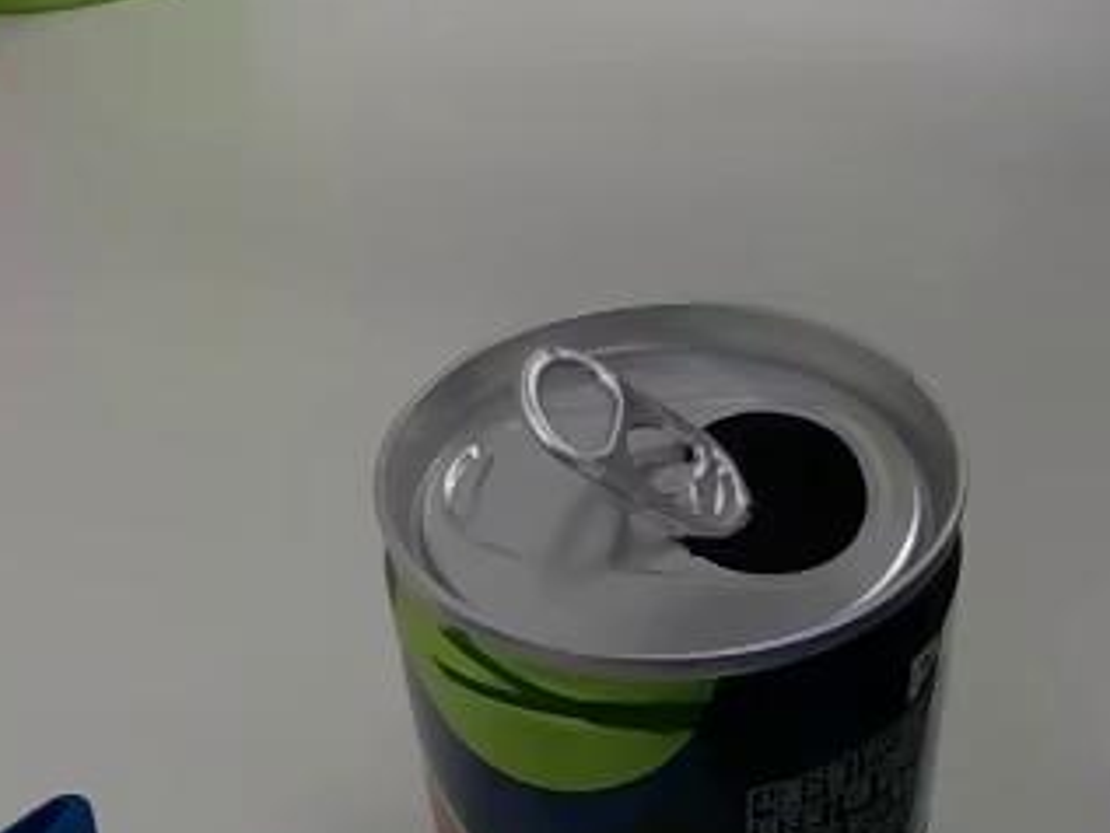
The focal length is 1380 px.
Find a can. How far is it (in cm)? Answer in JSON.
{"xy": [677, 659], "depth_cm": 10.6}
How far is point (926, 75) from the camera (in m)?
0.46
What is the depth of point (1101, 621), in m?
0.25
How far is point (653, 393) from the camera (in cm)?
13.7
